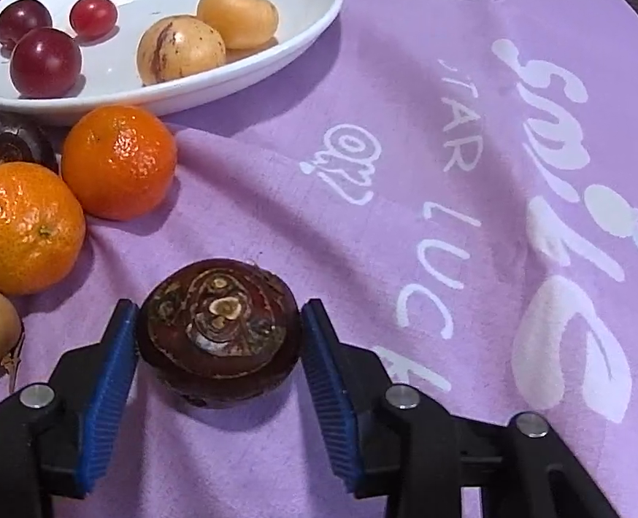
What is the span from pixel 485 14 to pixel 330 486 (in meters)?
0.34

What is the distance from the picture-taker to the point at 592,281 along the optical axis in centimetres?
16.6

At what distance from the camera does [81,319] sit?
0.471ft

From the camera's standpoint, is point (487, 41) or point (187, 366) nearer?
point (187, 366)

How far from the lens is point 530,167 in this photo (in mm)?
182

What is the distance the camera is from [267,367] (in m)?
0.11

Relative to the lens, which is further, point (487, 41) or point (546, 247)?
point (487, 41)

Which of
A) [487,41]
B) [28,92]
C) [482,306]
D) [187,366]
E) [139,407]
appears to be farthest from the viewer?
[487,41]

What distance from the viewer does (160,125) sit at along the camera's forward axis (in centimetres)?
15.8

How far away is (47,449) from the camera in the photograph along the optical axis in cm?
6.0

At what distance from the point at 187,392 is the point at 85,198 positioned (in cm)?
8.9

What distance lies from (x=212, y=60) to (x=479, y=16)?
0.746ft

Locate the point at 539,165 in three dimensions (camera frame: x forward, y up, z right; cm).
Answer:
(20.3, 4.2, 11.4)

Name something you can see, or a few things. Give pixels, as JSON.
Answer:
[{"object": "dark water chestnut", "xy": [218, 332]}]

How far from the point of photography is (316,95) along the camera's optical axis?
224 millimetres

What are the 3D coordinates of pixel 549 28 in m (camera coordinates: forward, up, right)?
(0.302, 0.178, 0.204)

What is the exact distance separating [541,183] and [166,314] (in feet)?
0.52

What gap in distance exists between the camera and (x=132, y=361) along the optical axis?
105 mm
